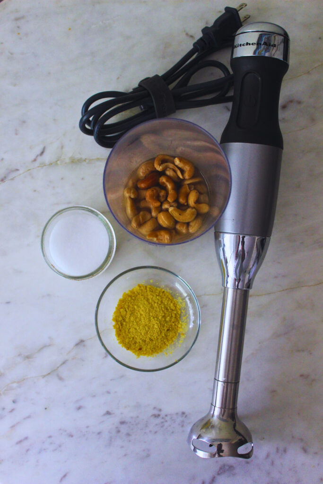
| the small glass bowl at [158, 282] depth from viewpoint | 51.5 cm. |
| viewer distance to the immersion blender at [245, 222] | 45.3 cm. |
| distance camera to the clear plastic container at [173, 146] | 47.8 cm. |
| the black power cord at [161, 90] depth | 45.9 cm. |
| the glass dish of salt at [78, 243] camera range | 50.6 cm. |
| spatial distance the black power cord at [161, 90] to the cashew nut at [130, 202] | 9.7 cm. |
